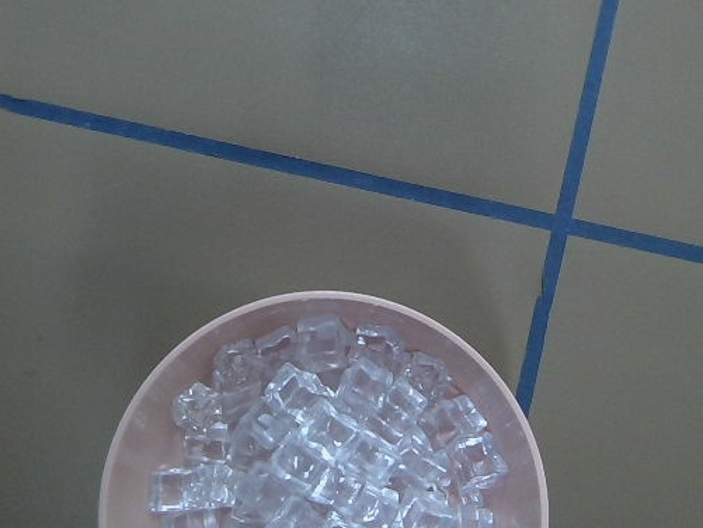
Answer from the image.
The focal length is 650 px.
Q1. At what distance from the camera does point (355, 197) appear?
A1. 39.1 centimetres

Q2. What's the z-distance of point (494, 148) from the camera?
A2. 39.4 centimetres

Q3. What is the true 3D distance from point (89, 47) to point (355, 197)?
A3. 18.5 centimetres

Q4. Along the viewing direction, how far away is point (413, 87)?
A4. 39.3 centimetres

Q5. Please estimate how far point (494, 148) lies from point (101, 79).
A5. 24.1 centimetres

Q6. the depth at point (31, 433)?
A6. 38.5 centimetres

Q7. Give the depth of point (529, 391) relative to the camera.
A7. 39.3 centimetres

Q8. I want to know how far point (89, 47) is from the camera.
A8. 38.8 centimetres

